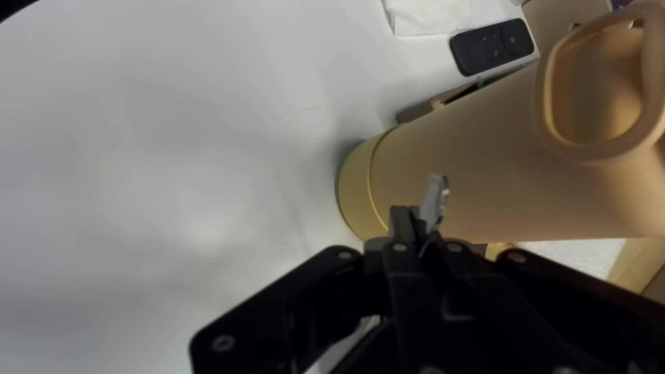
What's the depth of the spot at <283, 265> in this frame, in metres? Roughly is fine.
0.27 metres
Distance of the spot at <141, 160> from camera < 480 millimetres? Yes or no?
yes
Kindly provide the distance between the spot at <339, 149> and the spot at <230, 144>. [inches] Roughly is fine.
3 inches
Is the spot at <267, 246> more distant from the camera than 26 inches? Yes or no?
no
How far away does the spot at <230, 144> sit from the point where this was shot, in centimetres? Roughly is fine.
27 centimetres
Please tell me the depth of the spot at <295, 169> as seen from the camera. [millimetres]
289 millimetres
